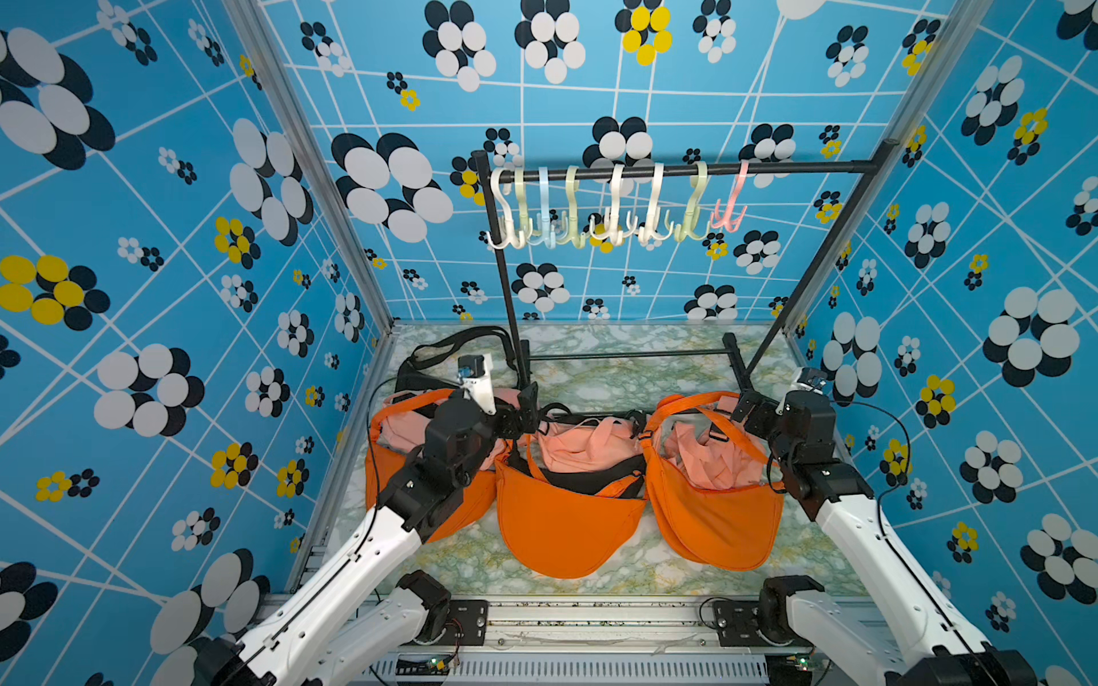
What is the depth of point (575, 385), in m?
1.099
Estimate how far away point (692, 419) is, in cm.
103.3
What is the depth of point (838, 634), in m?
0.541
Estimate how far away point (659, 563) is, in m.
0.818
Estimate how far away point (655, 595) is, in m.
0.787
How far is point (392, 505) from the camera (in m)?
0.509
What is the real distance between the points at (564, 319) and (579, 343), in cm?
11.9
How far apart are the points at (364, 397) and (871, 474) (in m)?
1.245
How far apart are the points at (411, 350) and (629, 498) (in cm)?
70.3
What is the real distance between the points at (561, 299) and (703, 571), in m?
0.765
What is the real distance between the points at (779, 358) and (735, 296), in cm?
20.9
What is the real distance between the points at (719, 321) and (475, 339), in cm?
72.8
